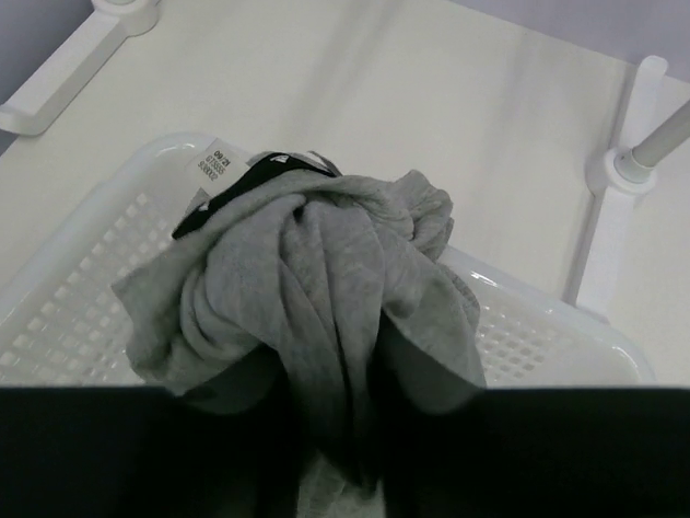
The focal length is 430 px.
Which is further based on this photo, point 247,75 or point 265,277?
point 247,75

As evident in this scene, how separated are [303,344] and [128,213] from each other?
0.210 meters

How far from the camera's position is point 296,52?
18.21 inches

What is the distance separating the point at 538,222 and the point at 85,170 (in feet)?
1.365

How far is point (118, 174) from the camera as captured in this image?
0.255m

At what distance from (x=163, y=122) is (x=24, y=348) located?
0.826 feet

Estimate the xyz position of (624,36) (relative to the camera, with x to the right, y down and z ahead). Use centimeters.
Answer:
(32.9, -26.1, 49.6)

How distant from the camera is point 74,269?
240 mm

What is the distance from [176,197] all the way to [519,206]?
1.011ft

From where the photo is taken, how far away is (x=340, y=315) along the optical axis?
0.335 feet

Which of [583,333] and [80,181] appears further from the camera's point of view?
[80,181]

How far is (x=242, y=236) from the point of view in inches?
4.57

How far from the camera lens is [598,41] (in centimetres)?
50.9

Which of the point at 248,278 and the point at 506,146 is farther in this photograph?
the point at 506,146

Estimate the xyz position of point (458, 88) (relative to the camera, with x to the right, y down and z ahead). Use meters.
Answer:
(0.125, -0.187, 0.467)

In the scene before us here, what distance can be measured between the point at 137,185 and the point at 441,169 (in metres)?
0.275

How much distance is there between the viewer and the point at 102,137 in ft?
1.276

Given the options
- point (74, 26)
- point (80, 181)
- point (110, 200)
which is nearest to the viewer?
point (110, 200)

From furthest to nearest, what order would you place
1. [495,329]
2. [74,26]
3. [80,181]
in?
[74,26], [80,181], [495,329]

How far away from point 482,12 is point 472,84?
12.8cm

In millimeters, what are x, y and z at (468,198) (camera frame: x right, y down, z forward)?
(118, -57, 407)

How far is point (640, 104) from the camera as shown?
0.462m

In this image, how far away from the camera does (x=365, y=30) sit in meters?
0.490
